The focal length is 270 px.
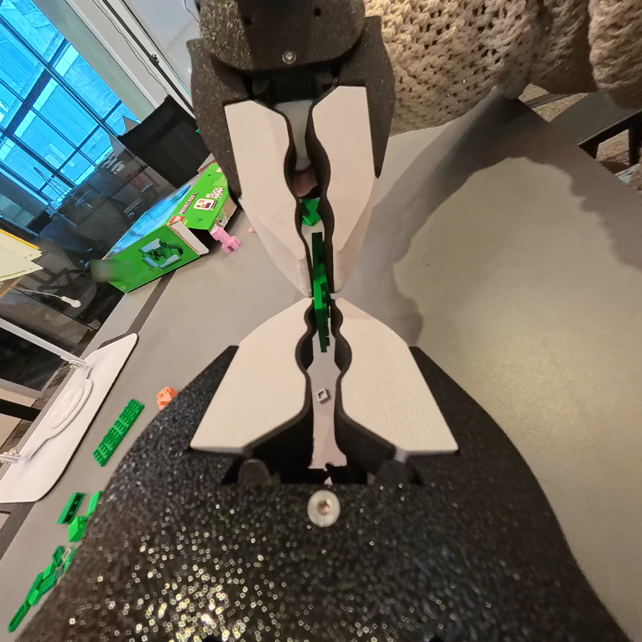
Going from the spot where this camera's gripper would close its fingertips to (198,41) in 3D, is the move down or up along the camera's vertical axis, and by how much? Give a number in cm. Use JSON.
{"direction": "up", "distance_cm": 11.6}

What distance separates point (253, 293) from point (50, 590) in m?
0.30

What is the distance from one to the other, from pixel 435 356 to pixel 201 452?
5.62 inches

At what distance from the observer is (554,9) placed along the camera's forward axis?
0.18 meters

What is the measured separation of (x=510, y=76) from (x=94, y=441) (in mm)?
547

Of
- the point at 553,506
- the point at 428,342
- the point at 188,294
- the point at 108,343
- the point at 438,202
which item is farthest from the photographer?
the point at 108,343

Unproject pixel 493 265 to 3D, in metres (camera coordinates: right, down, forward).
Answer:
(0.116, -0.037, 0.181)

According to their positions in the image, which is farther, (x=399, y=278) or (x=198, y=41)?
(x=399, y=278)

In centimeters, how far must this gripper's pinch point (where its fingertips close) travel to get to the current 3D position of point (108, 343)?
51.4

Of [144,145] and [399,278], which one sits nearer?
[399,278]

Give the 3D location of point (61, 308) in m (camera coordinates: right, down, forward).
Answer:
(-2.289, -0.113, 2.372)

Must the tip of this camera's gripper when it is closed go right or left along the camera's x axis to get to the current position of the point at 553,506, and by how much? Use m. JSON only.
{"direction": "right", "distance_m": 0.091}

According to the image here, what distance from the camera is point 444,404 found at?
75mm

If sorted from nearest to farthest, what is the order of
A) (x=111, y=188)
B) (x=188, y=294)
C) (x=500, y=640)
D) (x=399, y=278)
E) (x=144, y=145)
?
(x=500, y=640) < (x=399, y=278) < (x=188, y=294) < (x=144, y=145) < (x=111, y=188)

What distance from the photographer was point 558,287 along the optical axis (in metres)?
0.15

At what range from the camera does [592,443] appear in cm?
11.1

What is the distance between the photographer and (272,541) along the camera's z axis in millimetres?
45

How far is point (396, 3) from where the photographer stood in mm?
178

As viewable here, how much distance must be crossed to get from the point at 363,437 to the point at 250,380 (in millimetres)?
37

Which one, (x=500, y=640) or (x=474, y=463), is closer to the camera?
(x=500, y=640)

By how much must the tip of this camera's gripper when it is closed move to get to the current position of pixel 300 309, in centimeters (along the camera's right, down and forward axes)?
(-1.0, 0.4, -2.7)

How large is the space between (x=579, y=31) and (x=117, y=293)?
3525mm

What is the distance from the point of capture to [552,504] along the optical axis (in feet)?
0.35

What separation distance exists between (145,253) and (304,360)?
0.53m

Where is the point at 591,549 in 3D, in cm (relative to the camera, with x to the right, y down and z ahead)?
(9.6, 8.2, 9.6)

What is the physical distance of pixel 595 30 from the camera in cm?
16.3

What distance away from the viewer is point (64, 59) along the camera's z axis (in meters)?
3.24
